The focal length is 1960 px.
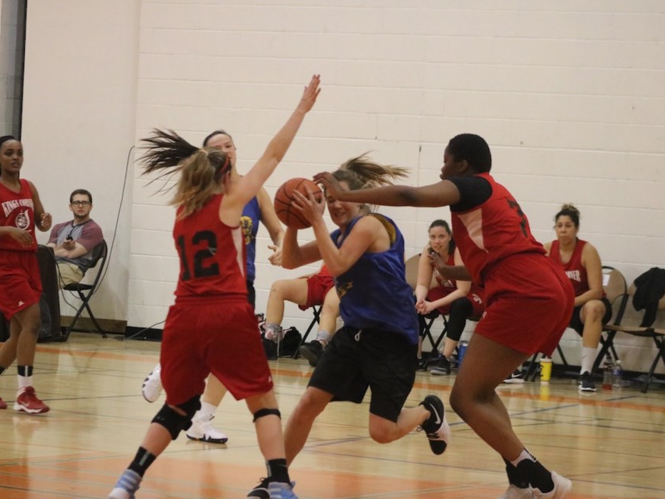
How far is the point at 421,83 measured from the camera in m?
20.5

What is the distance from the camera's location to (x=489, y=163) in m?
8.29

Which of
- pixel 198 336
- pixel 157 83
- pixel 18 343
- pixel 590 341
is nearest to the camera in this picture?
pixel 198 336

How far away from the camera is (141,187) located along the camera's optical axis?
870 inches

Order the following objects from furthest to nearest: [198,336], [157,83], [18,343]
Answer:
[157,83] > [18,343] > [198,336]

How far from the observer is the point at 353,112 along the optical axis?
68.7 feet

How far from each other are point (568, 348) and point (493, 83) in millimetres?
2842

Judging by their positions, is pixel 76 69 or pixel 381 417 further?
pixel 76 69

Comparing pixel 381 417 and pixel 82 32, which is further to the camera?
pixel 82 32

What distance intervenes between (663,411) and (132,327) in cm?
838

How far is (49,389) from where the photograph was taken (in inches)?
552

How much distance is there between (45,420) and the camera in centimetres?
1134

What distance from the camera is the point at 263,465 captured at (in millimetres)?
9403

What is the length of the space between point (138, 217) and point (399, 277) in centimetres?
1428

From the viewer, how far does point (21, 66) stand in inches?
928

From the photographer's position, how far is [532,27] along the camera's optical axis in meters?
20.0

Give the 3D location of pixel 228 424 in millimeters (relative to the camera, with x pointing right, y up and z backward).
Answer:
(-644, -1079, -12079)

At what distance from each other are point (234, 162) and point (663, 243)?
10.7 m

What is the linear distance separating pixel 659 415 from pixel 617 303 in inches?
179

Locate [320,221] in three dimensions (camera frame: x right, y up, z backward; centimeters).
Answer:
(-5, 11, -750)

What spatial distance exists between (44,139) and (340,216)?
15.3 m

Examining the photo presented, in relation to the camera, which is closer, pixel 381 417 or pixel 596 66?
pixel 381 417

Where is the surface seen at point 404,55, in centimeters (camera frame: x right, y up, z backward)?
(76, 204, -2065)
